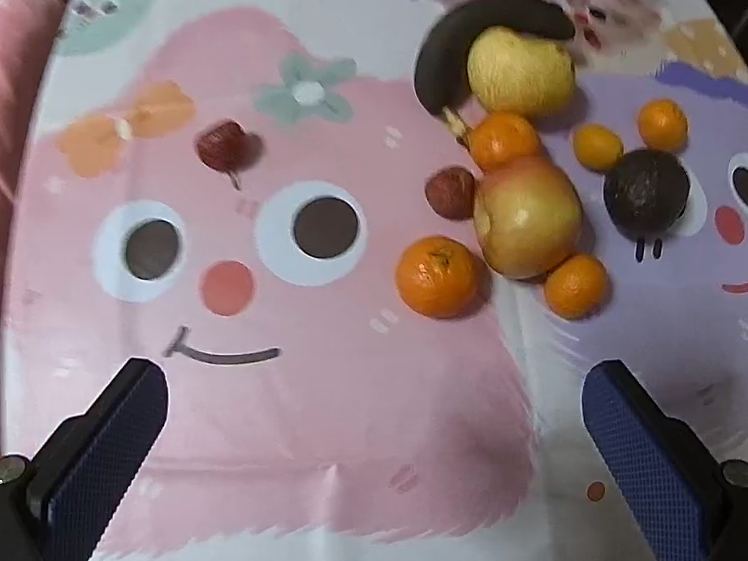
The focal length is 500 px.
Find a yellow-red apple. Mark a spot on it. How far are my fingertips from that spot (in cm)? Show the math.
Where the fingertips would meet: pixel (368, 354), depth ~ 13.1 cm
Yellow-red apple: pixel (527, 217), depth ~ 25.1 cm
Ahead = object depth - fingertip depth = 25.1 - 13.1 = 12.0 cm
Right of the fingertips ~ 8.2 cm
Down from the fingertips ~ -3.8 cm
Straight-line distance = sqrt(ahead**2 + right**2 + down**2) = sqrt(12.0**2 + 8.2**2 + (-3.8)**2) = 15.0 cm
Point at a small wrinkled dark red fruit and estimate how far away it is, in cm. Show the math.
Pixel: (450, 193)
Edge pixels: (446, 218), (453, 165)
Size in pixels = sqrt((453 - 446)**2 + (218 - 165)**2) = 53 px
True size ~ 3.2 cm
Depth = focal length * true size / size in pixels = 500 * 3.2 / 53 = 30.2 cm
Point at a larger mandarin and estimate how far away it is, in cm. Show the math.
Pixel: (438, 278)
Edge pixels: (424, 315), (457, 242)
Size in pixels = sqrt((457 - 424)**2 + (315 - 242)**2) = 80 px
True size ~ 4.4 cm
Depth = focal length * true size / size in pixels = 500 * 4.4 / 80 = 27.5 cm
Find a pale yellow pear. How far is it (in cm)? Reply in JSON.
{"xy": [521, 71], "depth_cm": 29.4}
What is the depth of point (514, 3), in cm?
31.7
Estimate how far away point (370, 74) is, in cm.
35.7
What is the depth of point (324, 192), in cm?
31.7
